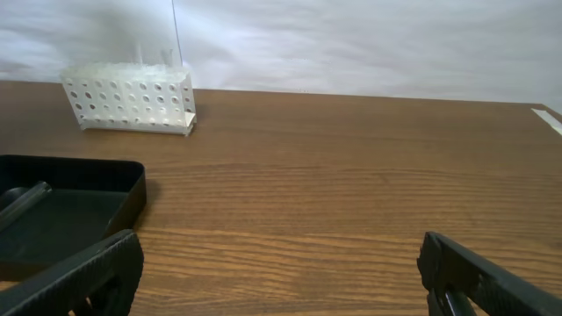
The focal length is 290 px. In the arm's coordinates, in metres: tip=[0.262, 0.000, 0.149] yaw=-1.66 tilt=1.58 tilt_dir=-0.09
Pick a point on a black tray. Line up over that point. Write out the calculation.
Black tray: at (92, 205)
Going straight down, the gripper lands: below the picture
Gap right in the picture ~ -0.216 m
Gap up in the picture ~ 0.157 m
Picture right, in the arm's axes = (cos(yaw), sin(yaw)) = (cos(-1.66), sin(-1.66)) = (-0.089, -0.996)
Picture up, in the arm's axes = (-sin(yaw), cos(yaw)) = (0.996, -0.089)
Move = gap right * picture right + gap up * picture up = -0.216 * (-0.089, -0.996) + 0.157 * (0.996, -0.089) = (0.176, 0.201) m
Target = tip + move = (0.262, 0.000) + (0.176, 0.201) = (0.438, 0.201) m
Length of the move = sqrt(0.176**2 + 0.201**2) = 0.267 m
Already lined up (within 0.02 m)? 0.267 >= 0.02, so no
